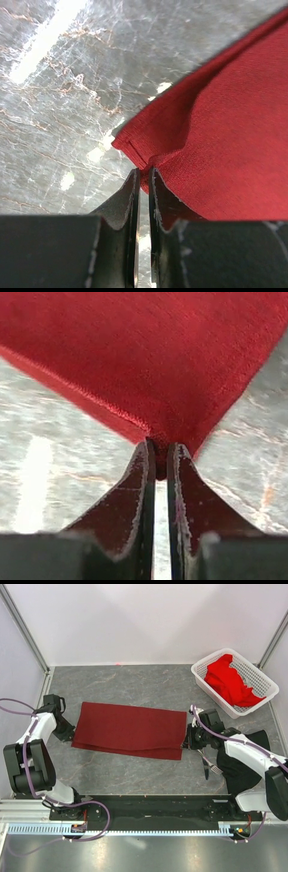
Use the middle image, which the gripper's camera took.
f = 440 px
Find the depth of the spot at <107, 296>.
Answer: The depth is 19.5 cm.
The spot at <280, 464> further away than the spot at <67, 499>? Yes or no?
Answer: no
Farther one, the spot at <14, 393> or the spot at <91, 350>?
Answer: Looks like the spot at <14, 393>.
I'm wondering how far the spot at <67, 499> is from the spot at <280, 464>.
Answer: Looks like 13.0 cm.
